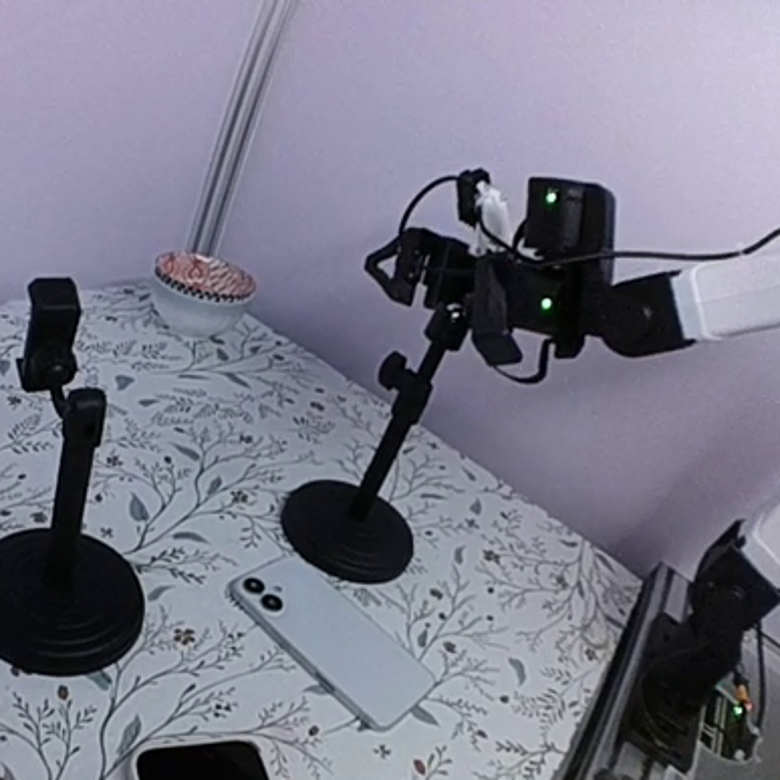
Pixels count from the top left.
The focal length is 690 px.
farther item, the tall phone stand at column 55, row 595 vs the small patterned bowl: small patterned bowl
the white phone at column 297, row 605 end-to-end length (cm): 15
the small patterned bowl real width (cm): 10
